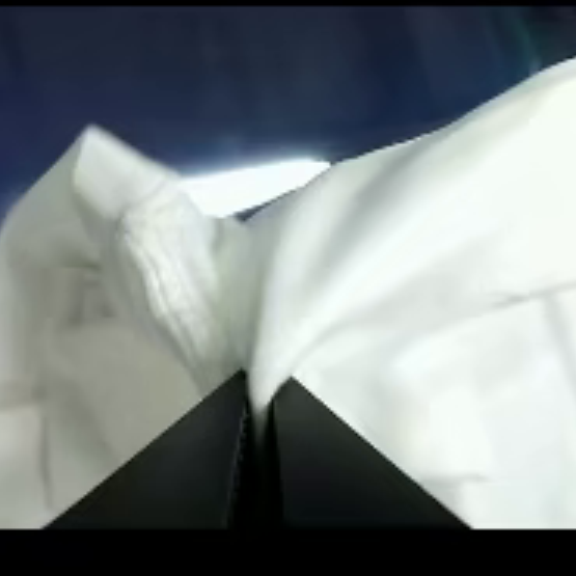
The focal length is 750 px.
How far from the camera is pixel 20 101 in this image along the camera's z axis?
29.0cm

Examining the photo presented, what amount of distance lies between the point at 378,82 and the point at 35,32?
163 millimetres

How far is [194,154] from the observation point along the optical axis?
12.44 inches

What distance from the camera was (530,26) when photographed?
42.3cm

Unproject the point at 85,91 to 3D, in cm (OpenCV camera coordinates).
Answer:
(-8.3, -8.0, 30.2)

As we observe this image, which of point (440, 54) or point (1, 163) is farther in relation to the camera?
point (440, 54)

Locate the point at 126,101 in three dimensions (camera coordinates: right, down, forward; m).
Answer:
(-0.067, -0.078, 0.308)

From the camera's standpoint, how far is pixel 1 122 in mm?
284

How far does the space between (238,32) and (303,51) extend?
0.110 ft

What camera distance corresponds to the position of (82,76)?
302mm

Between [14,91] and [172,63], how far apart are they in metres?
0.07

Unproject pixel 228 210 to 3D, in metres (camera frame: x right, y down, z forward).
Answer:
(-0.025, -0.033, 0.319)

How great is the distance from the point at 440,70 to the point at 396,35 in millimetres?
29

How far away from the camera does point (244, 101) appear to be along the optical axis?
0.33 metres

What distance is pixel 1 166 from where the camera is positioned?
0.28 metres

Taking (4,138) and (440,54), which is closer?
(4,138)

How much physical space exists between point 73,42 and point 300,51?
108 millimetres

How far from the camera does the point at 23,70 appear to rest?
11.31 inches

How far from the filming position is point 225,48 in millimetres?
335

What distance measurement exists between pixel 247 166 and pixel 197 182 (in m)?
0.03
